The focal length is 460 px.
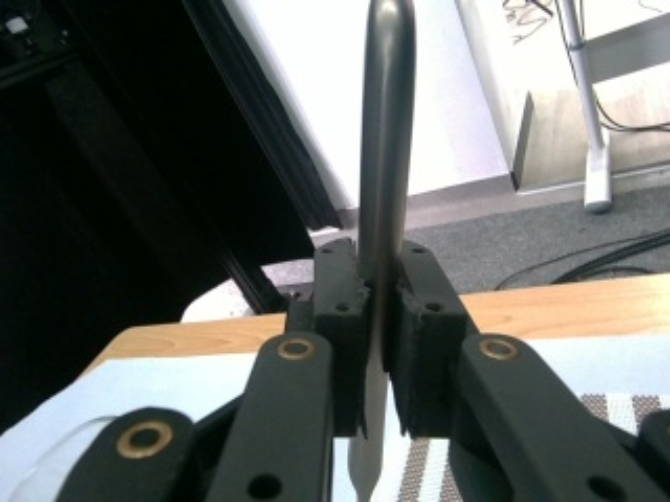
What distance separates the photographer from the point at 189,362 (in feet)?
1.46

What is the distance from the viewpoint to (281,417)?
58 millimetres

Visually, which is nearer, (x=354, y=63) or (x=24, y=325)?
(x=24, y=325)

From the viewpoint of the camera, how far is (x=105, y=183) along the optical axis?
137.0 cm

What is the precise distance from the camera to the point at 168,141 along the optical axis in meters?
1.37

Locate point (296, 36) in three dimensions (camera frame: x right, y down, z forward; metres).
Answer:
(-0.137, -0.758, 1.599)

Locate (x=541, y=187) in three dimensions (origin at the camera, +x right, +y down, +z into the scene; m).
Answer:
(0.702, -0.217, 1.553)

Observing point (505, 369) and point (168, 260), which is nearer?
point (505, 369)

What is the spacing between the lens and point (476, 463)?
0.07 metres

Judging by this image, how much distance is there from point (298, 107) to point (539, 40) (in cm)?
190.1

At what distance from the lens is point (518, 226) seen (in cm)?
145.9

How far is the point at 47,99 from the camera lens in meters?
1.25

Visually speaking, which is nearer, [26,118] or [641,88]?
[26,118]

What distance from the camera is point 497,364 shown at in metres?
0.07

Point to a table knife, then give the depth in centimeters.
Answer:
(386, 126), 7.7 centimeters

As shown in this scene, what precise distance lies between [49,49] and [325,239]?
1182 millimetres

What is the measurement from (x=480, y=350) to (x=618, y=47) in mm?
1647

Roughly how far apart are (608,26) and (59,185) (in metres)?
1.72
